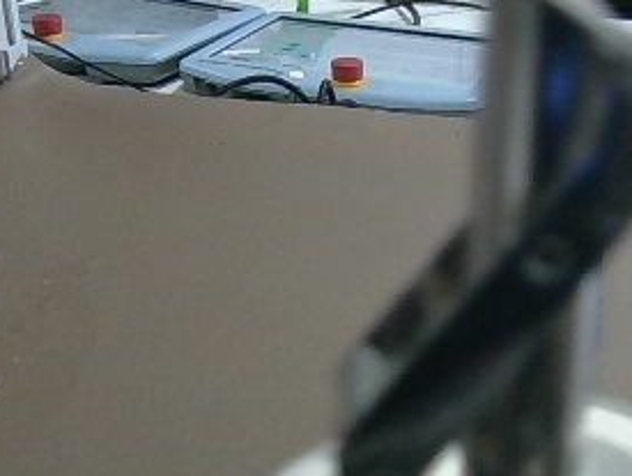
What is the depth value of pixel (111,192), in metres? 0.566 m
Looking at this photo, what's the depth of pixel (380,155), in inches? 24.1 in
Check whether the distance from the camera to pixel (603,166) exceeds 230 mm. No
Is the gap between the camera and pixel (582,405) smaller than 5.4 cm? No
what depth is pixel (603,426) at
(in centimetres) 14.1 cm
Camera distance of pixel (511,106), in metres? 0.119 m
